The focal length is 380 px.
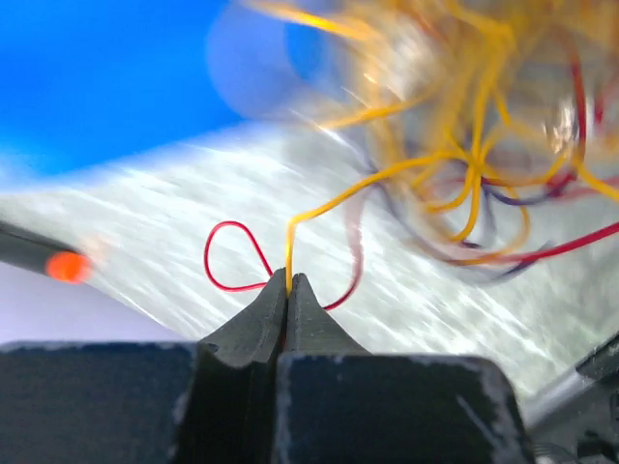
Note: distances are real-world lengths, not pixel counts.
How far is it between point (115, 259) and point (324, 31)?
333 mm

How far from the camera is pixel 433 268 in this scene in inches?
7.66

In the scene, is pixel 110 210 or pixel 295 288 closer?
pixel 295 288

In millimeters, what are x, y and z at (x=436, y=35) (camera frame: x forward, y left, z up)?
(126, -43, 67)

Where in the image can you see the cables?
(474,145)

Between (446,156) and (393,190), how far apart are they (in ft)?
0.100

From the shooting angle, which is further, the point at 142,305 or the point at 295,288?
the point at 142,305

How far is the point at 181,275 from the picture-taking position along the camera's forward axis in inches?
13.31

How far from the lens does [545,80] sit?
0.120 m

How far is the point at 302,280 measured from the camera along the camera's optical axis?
0.129m

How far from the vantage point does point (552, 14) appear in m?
0.109

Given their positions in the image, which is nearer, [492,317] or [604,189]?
[604,189]

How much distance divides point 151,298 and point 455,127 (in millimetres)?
368

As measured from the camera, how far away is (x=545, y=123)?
0.420 ft

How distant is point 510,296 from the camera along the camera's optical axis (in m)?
0.183

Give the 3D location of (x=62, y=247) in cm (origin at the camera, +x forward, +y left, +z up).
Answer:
(42.9, 28.1, -1.5)

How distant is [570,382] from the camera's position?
201mm

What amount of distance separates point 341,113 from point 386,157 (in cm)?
2.7

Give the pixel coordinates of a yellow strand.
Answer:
[337,200]
